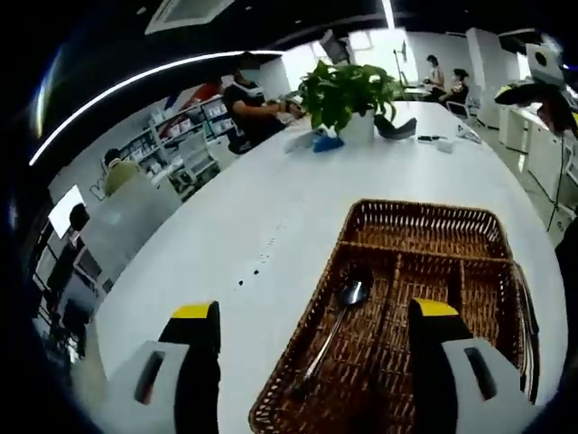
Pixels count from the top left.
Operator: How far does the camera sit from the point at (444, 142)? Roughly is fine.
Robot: 45 cm
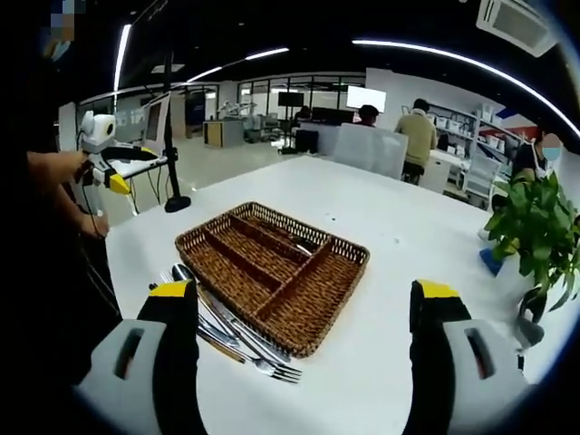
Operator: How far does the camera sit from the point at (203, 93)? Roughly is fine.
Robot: 498 cm
